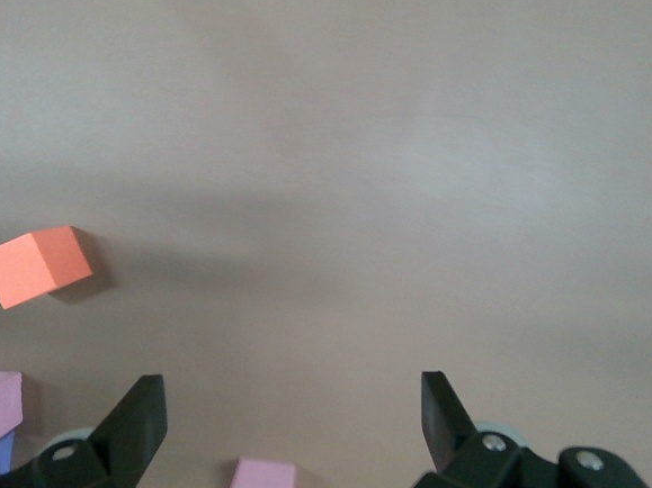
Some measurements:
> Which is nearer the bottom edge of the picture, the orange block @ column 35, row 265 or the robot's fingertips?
The robot's fingertips.
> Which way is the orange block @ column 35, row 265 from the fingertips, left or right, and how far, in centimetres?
26.4 cm to the left.
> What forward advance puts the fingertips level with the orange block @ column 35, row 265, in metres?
0.254 m.
